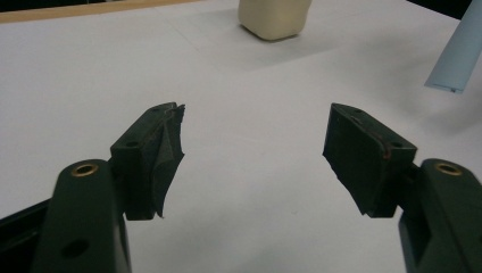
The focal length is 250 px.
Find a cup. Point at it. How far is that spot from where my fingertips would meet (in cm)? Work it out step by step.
Where the fingertips would meet: pixel (252, 126), depth ≈ 10.8 cm
Cup: pixel (275, 18), depth ≈ 31.8 cm
Ahead = object depth - fingertip depth = 31.8 - 10.8 = 21.0 cm
Right of the fingertips ≈ 4.0 cm
Down from the fingertips ≈ -14.8 cm
Distance = √(ahead² + right² + down²) = √(21.0² + 4.0² + (-14.8)²) = 26.0 cm
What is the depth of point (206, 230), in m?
0.16
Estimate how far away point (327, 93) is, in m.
0.28
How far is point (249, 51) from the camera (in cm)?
32.3
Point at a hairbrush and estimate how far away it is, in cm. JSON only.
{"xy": [458, 58], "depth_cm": 22.3}
